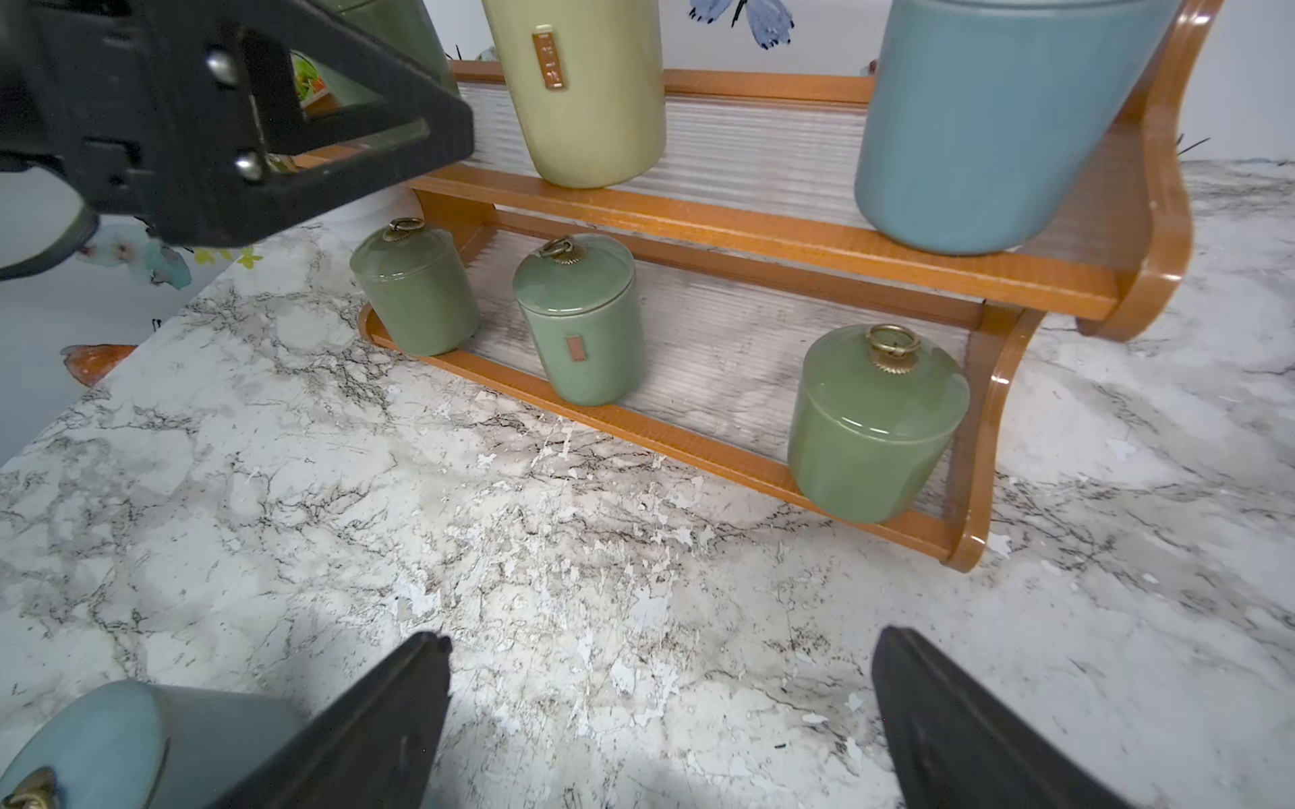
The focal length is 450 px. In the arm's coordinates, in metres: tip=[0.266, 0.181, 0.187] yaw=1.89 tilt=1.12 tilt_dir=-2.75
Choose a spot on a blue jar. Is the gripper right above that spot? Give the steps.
Blue jar: pixel (1005, 79)
Going straight down, the gripper lands at: (708, 731)
Gap right in the picture ≈ 0.104 m
Gap up in the picture ≈ 0.134 m
Picture right, in the arm's axes = (cos(yaw), sin(yaw)) = (cos(1.89), sin(1.89)) = (-0.314, 0.949)
Picture up, in the arm's axes = (-sin(yaw), cos(yaw)) = (-0.949, -0.314)
Move = gap right × picture right + gap up × picture up = 0.104 × (-0.314, 0.949) + 0.134 × (-0.949, -0.314) = (-0.160, 0.057) m
Target = tip + move = (0.266, 0.181) + (-0.160, 0.057) = (0.106, 0.238) m
Distance to move = √((-0.160)² + 0.057²) = 0.170 m
Lined up (within 0.02 m)? 0.170 ≥ 0.02, so no
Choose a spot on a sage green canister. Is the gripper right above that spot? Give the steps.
Sage green canister: pixel (883, 397)
Going straight down, the gripper lands at: (708, 731)
Gap right in the picture ≈ 0.092 m
Gap up in the picture ≈ 0.114 m
Picture right, in the arm's axes = (cos(yaw), sin(yaw)) = (cos(1.89), sin(1.89)) = (-0.314, 0.949)
Picture up, in the arm's axes = (-sin(yaw), cos(yaw)) = (-0.949, -0.314)
Move = gap right × picture right + gap up × picture up = 0.092 × (-0.314, 0.949) + 0.114 × (-0.949, -0.314) = (-0.137, 0.052) m
Target = tip + move = (0.266, 0.181) + (-0.137, 0.052) = (0.129, 0.233) m
Distance to move = √((-0.137)² + 0.052²) = 0.147 m
Lined up (within 0.02 m)? 0.147 ≥ 0.02, so no
